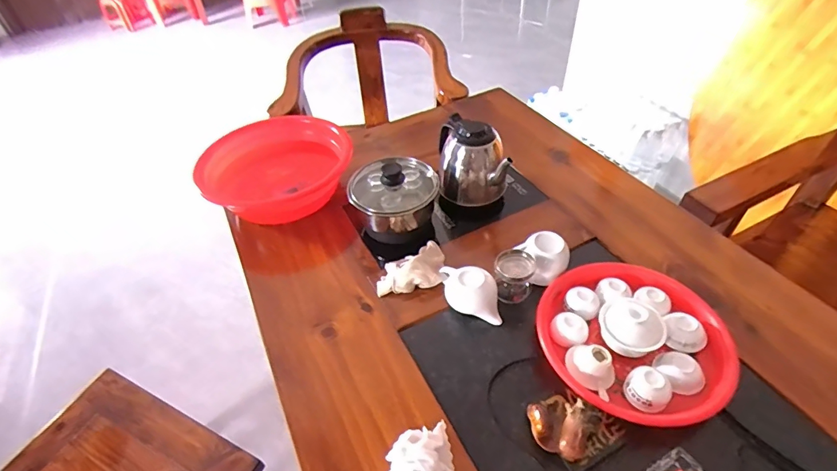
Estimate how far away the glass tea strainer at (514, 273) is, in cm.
70.3
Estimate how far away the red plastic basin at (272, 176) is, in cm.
93.9
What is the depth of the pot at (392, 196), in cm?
81.8
